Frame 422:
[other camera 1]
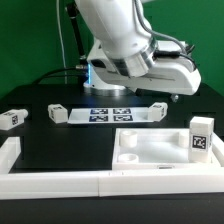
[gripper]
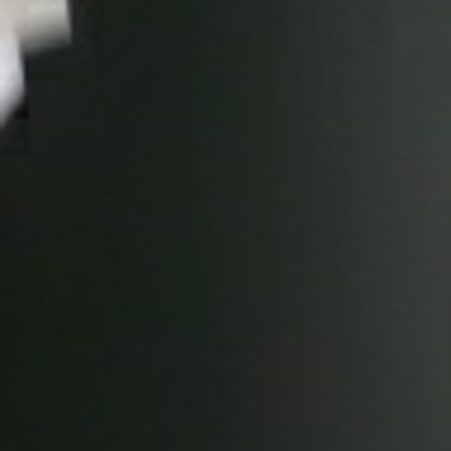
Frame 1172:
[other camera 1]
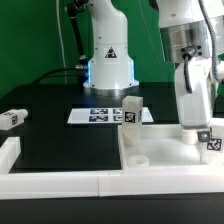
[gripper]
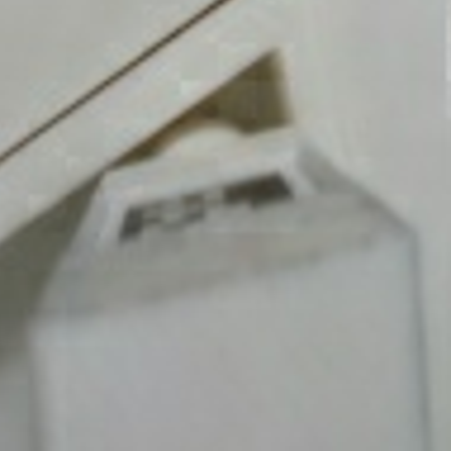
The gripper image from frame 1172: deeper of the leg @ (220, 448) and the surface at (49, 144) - the surface at (49, 144)
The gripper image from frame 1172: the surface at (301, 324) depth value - 5.9 centimeters
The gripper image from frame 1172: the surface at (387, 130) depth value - 12.1 centimeters
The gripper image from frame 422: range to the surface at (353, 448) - 17.6 centimeters
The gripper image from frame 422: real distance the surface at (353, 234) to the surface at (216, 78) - 4.2 centimeters
